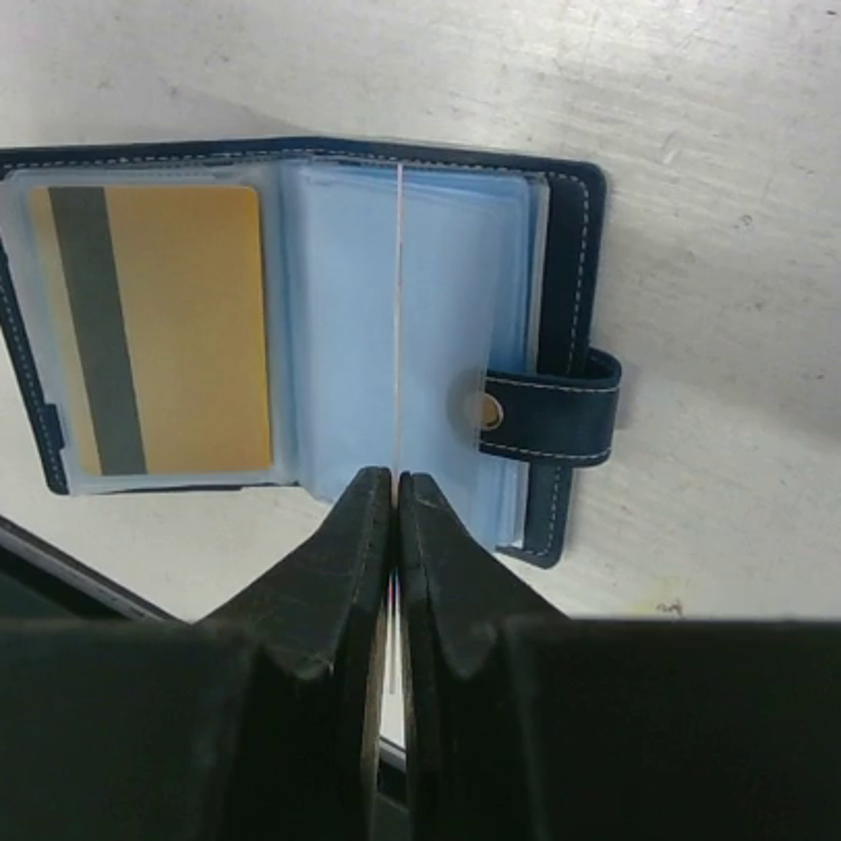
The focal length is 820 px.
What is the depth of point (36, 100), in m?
0.239
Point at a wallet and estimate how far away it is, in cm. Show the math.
Location: (245, 313)
Edges: (267, 484), (302, 140)
Size in the image = √((302 − 267)² + (484 − 140)²) = 346 px
Physical size ≈ 9.6 cm
Distance from the camera = focal length × physical size / size in the image = 820 × 9.6 / 346 = 22.8 cm
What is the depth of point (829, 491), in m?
0.179
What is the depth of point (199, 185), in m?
0.193
